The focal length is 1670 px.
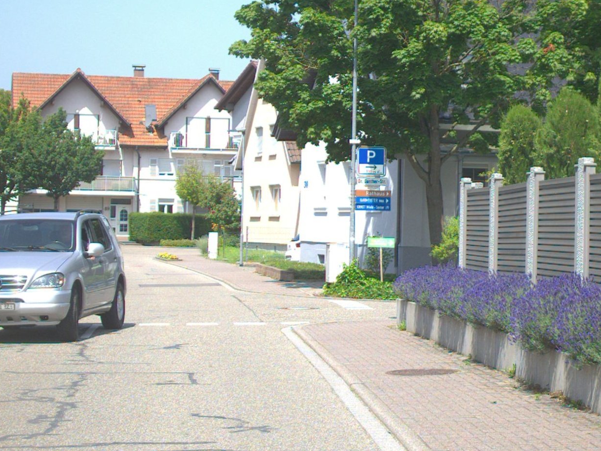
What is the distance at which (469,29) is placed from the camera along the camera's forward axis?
34.5 m

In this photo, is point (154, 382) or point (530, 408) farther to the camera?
point (154, 382)

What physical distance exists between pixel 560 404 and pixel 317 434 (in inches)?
97.9

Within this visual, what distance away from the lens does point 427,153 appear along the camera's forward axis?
40138 millimetres

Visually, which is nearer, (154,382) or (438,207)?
(154,382)

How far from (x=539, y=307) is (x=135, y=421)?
367cm

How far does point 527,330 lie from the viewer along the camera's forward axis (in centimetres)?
1502

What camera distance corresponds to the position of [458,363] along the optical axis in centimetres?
1839

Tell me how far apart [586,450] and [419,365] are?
23.6 ft

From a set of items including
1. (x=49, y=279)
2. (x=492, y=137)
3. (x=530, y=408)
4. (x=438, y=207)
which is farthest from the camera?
(x=438, y=207)

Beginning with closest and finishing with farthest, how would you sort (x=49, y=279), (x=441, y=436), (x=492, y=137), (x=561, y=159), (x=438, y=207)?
(x=441, y=436), (x=561, y=159), (x=49, y=279), (x=492, y=137), (x=438, y=207)

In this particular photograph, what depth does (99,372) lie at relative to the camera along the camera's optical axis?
1781 cm

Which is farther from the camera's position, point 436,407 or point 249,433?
point 436,407

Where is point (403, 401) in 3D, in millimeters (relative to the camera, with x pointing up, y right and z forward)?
(-1555, 917, 14814)

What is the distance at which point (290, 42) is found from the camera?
38133 mm

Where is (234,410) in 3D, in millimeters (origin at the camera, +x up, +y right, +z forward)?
(-1578, -565, 14323)

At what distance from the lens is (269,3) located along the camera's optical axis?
40.0 metres

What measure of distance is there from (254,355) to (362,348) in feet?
4.91

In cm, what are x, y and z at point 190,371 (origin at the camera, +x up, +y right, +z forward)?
(-155, -117, 1784)

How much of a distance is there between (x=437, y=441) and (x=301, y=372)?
6053 mm

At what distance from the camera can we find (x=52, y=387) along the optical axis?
53.6 feet

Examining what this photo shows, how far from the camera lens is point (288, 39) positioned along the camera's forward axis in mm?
38112

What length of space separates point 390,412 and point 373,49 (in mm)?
27988
